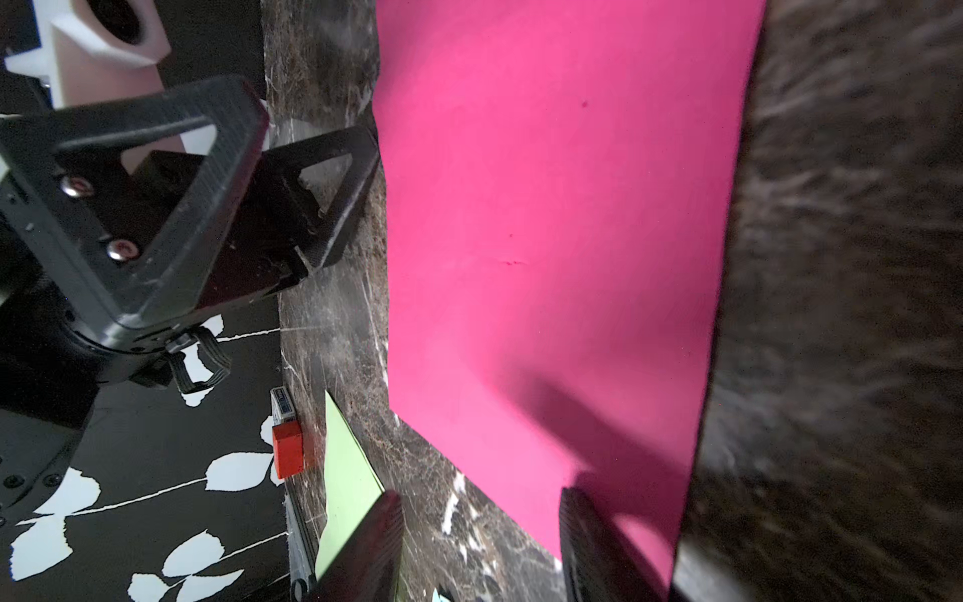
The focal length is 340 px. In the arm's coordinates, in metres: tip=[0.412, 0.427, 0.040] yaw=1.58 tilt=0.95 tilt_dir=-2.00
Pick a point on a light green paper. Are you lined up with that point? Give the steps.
Light green paper: at (352, 485)
Where the gripper would land, going straight down: (530, 474)
Error right in the image ~ -0.181 m
Error up in the image ~ -0.094 m
Image right, in the arm's axes = (cos(yaw), sin(yaw)) = (cos(1.58), sin(1.58)) = (-0.009, 1.000)
Image up, in the arm's axes = (-sin(yaw), cos(yaw)) = (-1.000, -0.009)
Move = error right * image right + error up * image up = -0.181 * (-0.009, 1.000) + (-0.094) * (-1.000, -0.009) = (0.096, -0.180) m
Goal = tip + move = (0.412, 0.427) + (0.096, -0.180) = (0.508, 0.247) m
Length of the move = sqrt(0.096**2 + (-0.180)**2) = 0.204 m
Lined up (within 0.02 m)? 0.204 >= 0.02, so no
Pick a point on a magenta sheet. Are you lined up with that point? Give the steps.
Magenta sheet: at (559, 114)
Where the gripper would land, going straight down: (530, 474)
Error right in the image ~ 0.013 m
Error up in the image ~ 0.097 m
Image right, in the arm's axes = (cos(yaw), sin(yaw)) = (cos(1.58), sin(1.58)) = (-0.009, 1.000)
Image up, in the arm's axes = (-sin(yaw), cos(yaw)) = (-1.000, -0.009)
Move = error right * image right + error up * image up = 0.013 * (-0.009, 1.000) + 0.097 * (-1.000, -0.009) = (-0.097, 0.012) m
Goal = tip + move = (0.412, 0.427) + (-0.097, 0.012) = (0.315, 0.439) m
Length of the move = sqrt((-0.097)**2 + 0.012**2) = 0.098 m
Lined up (within 0.02 m)? 0.098 >= 0.02, so no
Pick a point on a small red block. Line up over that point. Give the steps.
Small red block: at (286, 433)
Where the gripper would land, going straight down: (530, 474)
Error right in the image ~ -0.388 m
Error up in the image ~ -0.128 m (measured in the arm's xy plane; from this camera angle, the point appears above the landing spot)
Image right, in the arm's axes = (cos(yaw), sin(yaw)) = (cos(1.58), sin(1.58)) = (-0.009, 1.000)
Image up, in the arm's axes = (-sin(yaw), cos(yaw)) = (-1.000, -0.009)
Move = error right * image right + error up * image up = -0.388 * (-0.009, 1.000) + (-0.128) * (-1.000, -0.009) = (0.131, -0.387) m
Goal = tip + move = (0.412, 0.427) + (0.131, -0.387) = (0.543, 0.040) m
Length of the move = sqrt(0.131**2 + (-0.387)**2) = 0.409 m
Already lined up (within 0.02 m)? 0.409 >= 0.02, so no
